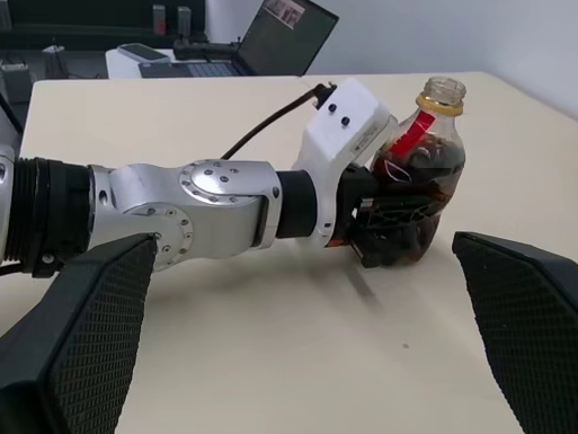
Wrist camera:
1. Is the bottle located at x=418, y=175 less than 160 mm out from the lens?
No.
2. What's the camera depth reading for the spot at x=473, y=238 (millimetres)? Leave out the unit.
100
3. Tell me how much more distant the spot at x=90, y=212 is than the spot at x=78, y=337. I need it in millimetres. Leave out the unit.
164
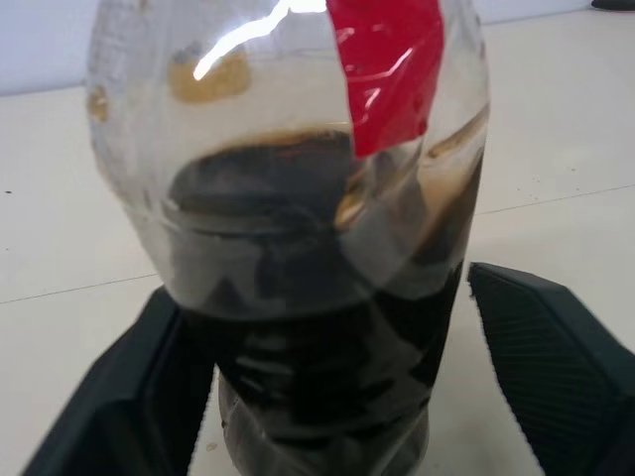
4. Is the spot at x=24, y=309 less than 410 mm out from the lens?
Yes.
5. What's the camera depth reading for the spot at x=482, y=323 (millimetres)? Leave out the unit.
92
